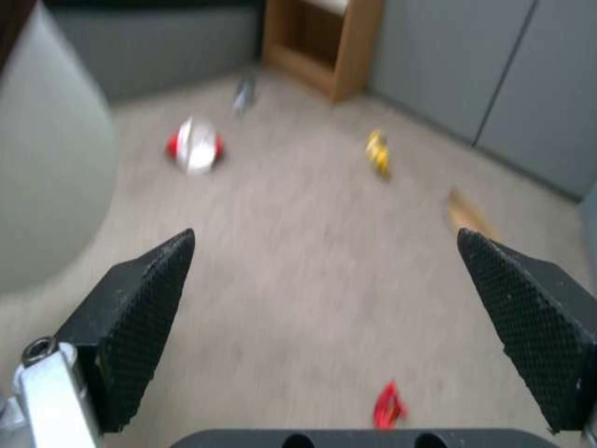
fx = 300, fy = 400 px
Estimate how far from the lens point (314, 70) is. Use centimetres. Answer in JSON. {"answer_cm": 120.3}
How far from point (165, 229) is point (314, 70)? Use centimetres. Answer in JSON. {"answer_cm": 84.0}
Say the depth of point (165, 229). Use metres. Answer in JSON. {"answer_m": 0.584}
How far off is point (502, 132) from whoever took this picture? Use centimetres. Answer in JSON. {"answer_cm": 115.0}
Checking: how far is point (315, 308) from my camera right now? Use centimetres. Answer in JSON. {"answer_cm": 50.7}
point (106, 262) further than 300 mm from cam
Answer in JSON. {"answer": true}
